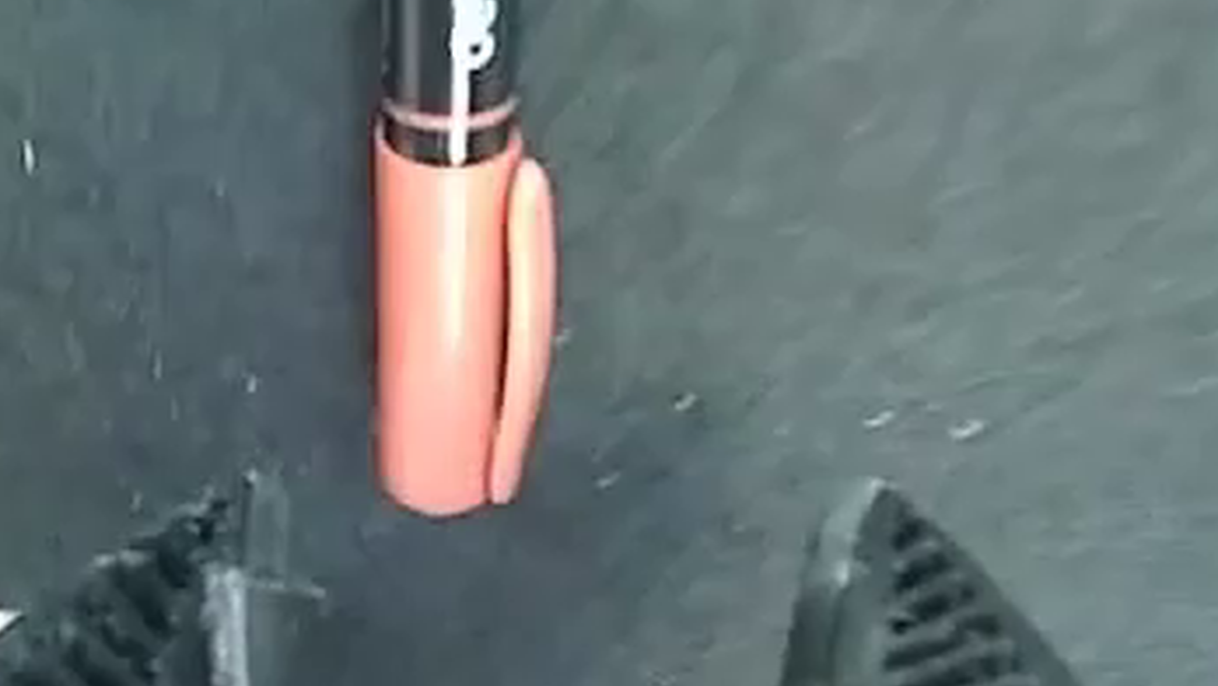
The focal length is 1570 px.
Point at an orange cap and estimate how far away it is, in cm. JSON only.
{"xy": [463, 236], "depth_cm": 14.2}
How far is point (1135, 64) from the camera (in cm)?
13.6
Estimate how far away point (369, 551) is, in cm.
18.1
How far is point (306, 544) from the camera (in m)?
0.182
